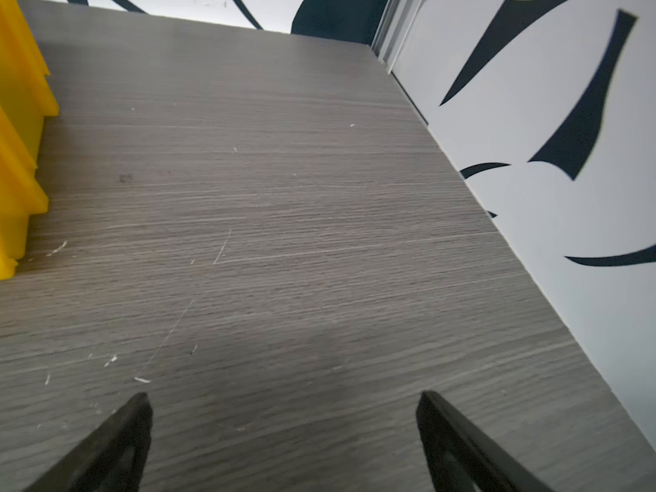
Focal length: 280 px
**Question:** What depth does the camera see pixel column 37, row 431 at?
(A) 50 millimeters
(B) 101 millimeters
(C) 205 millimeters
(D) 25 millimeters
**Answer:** B

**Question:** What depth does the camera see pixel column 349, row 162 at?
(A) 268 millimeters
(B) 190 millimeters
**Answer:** A

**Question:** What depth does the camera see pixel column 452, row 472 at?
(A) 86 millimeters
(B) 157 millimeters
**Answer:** A

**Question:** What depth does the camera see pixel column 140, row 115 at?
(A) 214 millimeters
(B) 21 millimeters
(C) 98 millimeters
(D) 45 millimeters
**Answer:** A

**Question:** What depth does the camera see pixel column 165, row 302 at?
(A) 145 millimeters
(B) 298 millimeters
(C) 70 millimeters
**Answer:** A

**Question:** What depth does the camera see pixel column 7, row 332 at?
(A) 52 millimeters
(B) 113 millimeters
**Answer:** B

